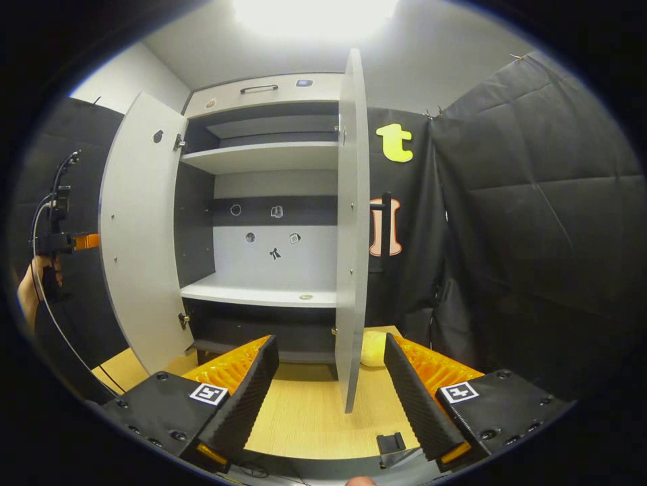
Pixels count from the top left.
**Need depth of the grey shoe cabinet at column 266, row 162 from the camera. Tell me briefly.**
The depth of the grey shoe cabinet at column 266, row 162 is 62.9 centimeters.

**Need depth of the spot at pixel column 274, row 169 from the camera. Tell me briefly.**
The depth of the spot at pixel column 274, row 169 is 74.1 centimeters.

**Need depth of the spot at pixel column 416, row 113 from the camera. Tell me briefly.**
The depth of the spot at pixel column 416, row 113 is 105.4 centimeters.

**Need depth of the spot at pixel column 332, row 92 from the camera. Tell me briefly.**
The depth of the spot at pixel column 332, row 92 is 46.0 centimeters.

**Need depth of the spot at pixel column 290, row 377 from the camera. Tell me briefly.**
The depth of the spot at pixel column 290, row 377 is 58.2 centimeters.

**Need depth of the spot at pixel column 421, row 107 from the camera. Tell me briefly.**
The depth of the spot at pixel column 421, row 107 is 106.1 centimeters.

